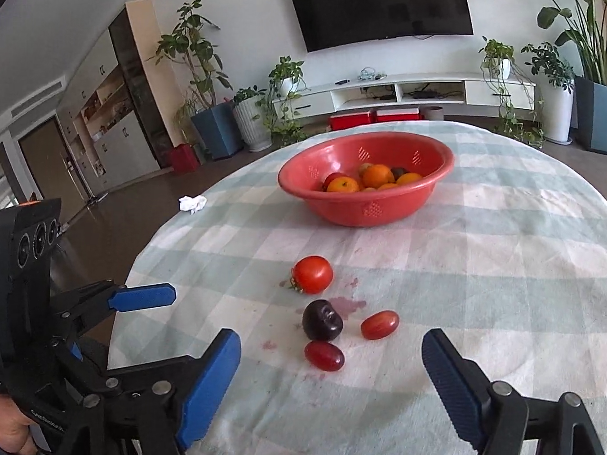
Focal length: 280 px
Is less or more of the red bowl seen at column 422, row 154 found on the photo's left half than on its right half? less
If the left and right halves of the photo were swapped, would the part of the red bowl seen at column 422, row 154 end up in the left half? yes
